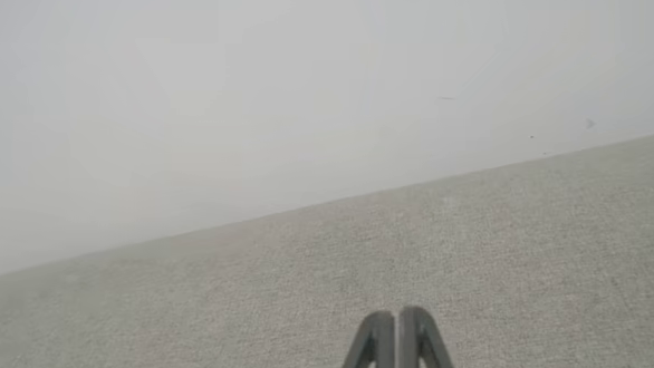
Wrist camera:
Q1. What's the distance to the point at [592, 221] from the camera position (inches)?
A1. 13.1

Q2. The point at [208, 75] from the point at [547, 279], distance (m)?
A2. 0.444

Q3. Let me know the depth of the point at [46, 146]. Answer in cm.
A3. 66.5

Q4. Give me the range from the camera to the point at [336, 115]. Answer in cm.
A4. 63.2

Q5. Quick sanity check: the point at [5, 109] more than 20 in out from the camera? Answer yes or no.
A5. Yes

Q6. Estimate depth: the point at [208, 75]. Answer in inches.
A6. 24.4

